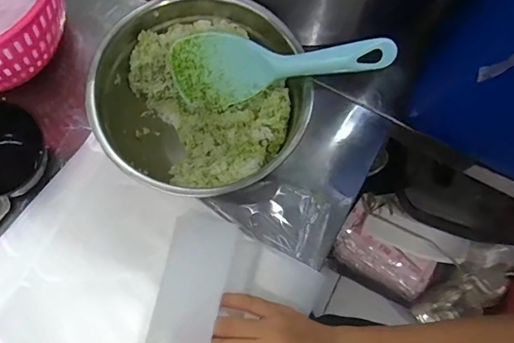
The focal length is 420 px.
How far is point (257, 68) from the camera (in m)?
0.367
